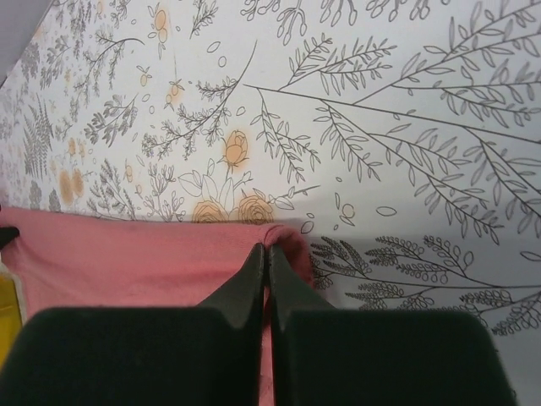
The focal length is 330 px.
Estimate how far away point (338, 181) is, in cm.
14.2
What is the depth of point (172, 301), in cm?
24.5
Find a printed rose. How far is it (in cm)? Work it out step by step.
Position in the image: (254, 211)
Endpoints: (255, 195), (255, 223)
Span in pixels = 223 - 195 = 28 px
Actual span: about 1.5 cm
Depth = focal length * actual span / span in pixels = 330 * 1.5 / 28 = 17.7 cm
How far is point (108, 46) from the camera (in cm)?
26.3
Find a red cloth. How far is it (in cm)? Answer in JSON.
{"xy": [70, 260], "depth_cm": 39.1}
